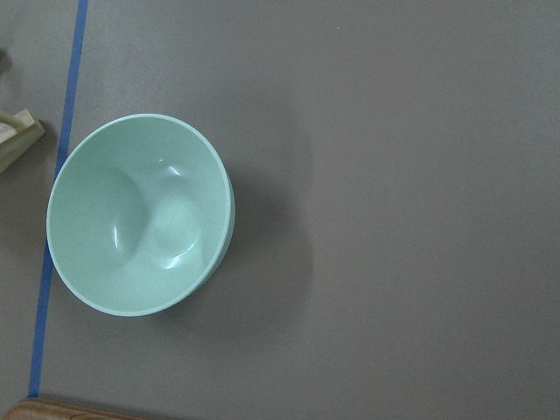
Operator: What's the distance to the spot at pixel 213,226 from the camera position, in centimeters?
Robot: 30.6 centimeters
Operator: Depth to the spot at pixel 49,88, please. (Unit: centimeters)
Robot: 37.9 centimeters
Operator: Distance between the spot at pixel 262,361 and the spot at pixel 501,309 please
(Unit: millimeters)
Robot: 166 millimeters
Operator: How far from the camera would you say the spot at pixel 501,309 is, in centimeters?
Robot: 26.5 centimeters
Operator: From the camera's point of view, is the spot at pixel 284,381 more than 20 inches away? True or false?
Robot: False
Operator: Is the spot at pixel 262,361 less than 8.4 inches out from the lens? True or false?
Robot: False
